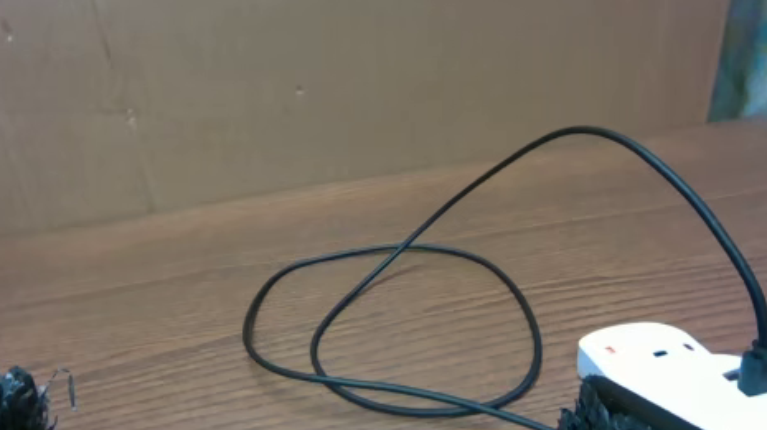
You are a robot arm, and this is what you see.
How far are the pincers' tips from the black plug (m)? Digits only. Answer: 0.137
